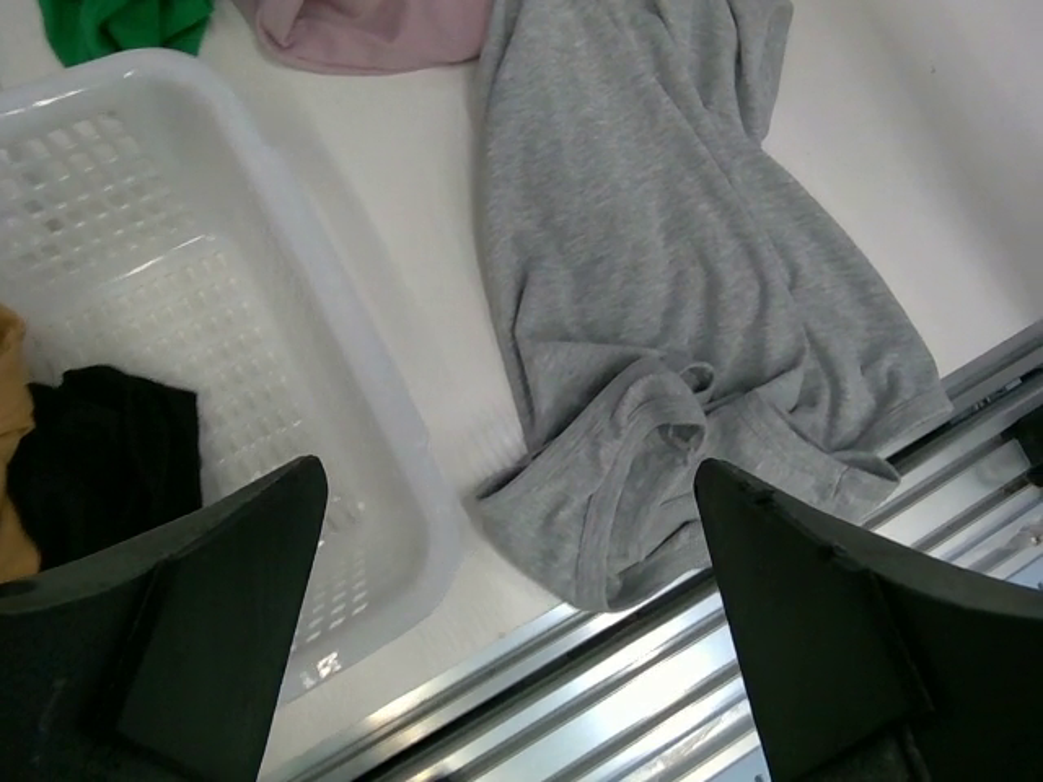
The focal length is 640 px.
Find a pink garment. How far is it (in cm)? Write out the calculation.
Pixel: (328, 36)
Endpoints: (259, 37), (484, 37)
Span in pixels = 484 - 259 = 225 px
Physical span: about 13.2 cm
Distance from the camera = focal length * physical span / span in pixels = 640 * 13.2 / 225 = 37.5 cm
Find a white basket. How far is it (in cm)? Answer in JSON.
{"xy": [168, 256], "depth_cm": 34.9}
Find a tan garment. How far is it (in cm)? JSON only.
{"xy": [20, 554], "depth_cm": 24.2}
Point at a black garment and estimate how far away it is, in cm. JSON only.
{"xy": [106, 465], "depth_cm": 28.3}
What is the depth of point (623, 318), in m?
0.381
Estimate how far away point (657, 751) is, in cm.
35.6
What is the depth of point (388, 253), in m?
0.372
